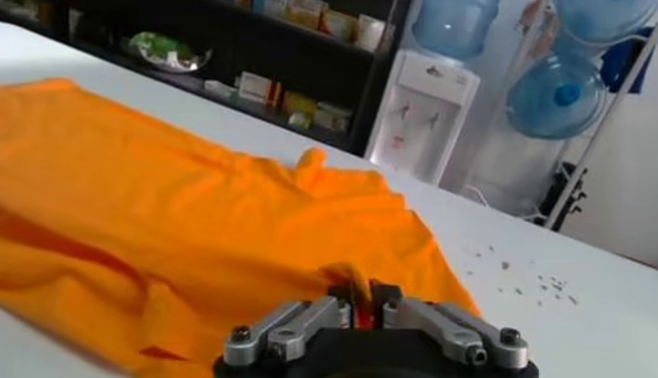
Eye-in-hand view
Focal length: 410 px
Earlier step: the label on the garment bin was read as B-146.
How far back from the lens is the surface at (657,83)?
Approximately 151.0 cm.
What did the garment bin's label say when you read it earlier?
B-146
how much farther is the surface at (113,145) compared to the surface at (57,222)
Approximately 12.5 cm.
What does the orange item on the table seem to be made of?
It seems to be made of soft fabric.
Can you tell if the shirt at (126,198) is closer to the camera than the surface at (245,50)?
Yep.
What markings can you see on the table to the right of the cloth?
There is a scatter of small brownish specks on the white surface.
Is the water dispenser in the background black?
No, the water dispenser is white.
